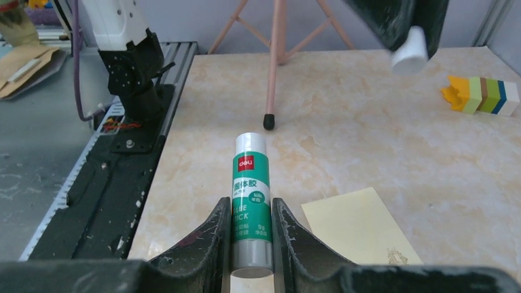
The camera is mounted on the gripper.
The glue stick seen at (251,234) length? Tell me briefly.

I'd put the glue stick seen at (251,234) at 2.9 inches.

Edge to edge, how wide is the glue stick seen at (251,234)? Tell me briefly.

Looks like 0.7 inches.

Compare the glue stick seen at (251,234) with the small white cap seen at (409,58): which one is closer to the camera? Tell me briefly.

The nearer one is the glue stick.

